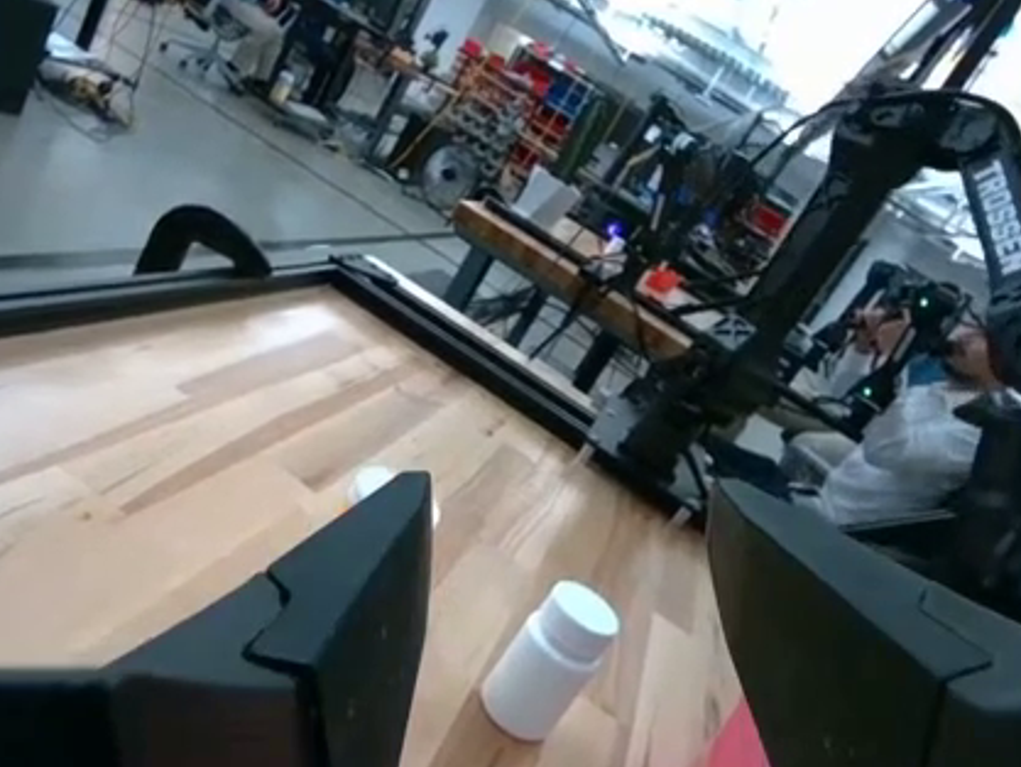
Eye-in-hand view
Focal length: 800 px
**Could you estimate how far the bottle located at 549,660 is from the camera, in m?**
0.364 metres, roughly.

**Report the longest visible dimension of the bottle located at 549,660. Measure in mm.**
Roughly 79 millimetres at its longest.

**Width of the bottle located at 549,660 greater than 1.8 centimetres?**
Yes.

